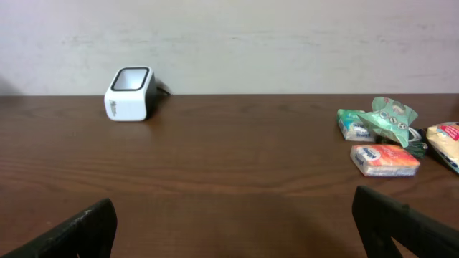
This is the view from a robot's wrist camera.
Say whether the green packet at pixel (392,115) is less than 200 mm from the pincer tips. Yes or no?
no
